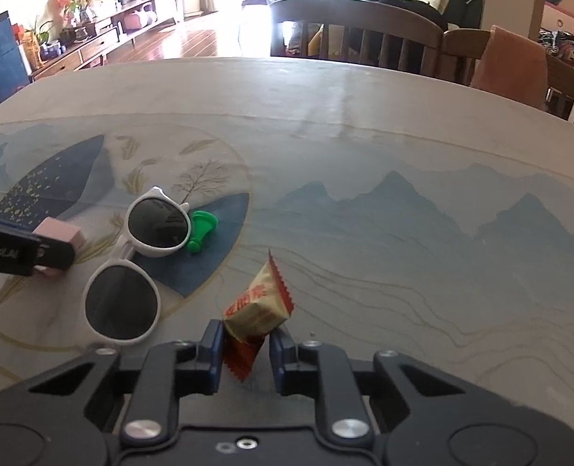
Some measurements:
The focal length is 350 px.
Can you tell me which is farther away, pixel 80,166 or pixel 164,81?
Answer: Pixel 164,81.
Can you tell me which is farther away, pixel 108,334 or pixel 286,170?
Answer: Pixel 286,170.
Can you tell me which is farther away, pixel 415,237 or pixel 229,465?
Answer: Pixel 415,237.
At what distance from the camera does pixel 264,1 appear, in cm?
Answer: 259.4 centimeters.
What's the length of the vector from pixel 286,170 to pixel 264,1, in cm?
Answer: 305.5 centimeters.
Pixel 108,334 to pixel 164,81, how far, in cm?
Answer: 36.7 centimeters.
